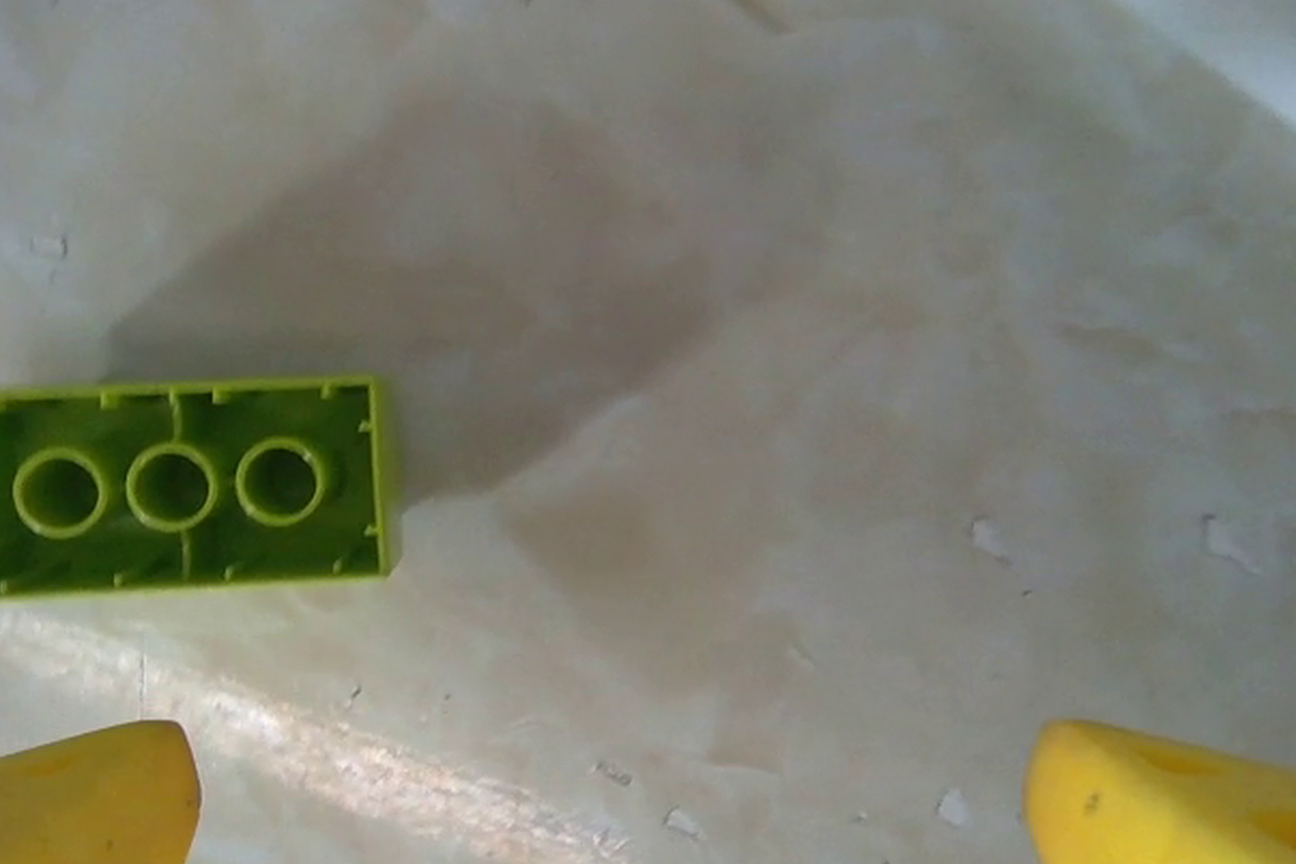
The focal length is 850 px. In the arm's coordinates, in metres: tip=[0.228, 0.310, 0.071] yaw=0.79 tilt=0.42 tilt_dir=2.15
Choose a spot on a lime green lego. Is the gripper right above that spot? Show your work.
Lime green lego: at (157, 484)
Where the gripper would land: (578, 622)
Gap right in the picture ≈ -0.067 m
Gap up in the picture ≈ 0.028 m
Picture right, in the arm's axes = (cos(yaw), sin(yaw)) = (cos(0.79), sin(0.79)) = (0.704, 0.710)
Picture up, in the arm's axes = (-sin(yaw), cos(yaw)) = (-0.710, 0.704)
Move = gap right × picture right + gap up × picture up = -0.067 × (0.704, 0.710) + 0.028 × (-0.710, 0.704) = (-0.067, -0.028) m
Goal = tip + move = (0.228, 0.310) + (-0.067, -0.028) = (0.161, 0.282) m
Distance to move = √((-0.067)² + (-0.028)²) = 0.073 m
Lined up (within 0.02 m)? 0.073 ≥ 0.02, so no
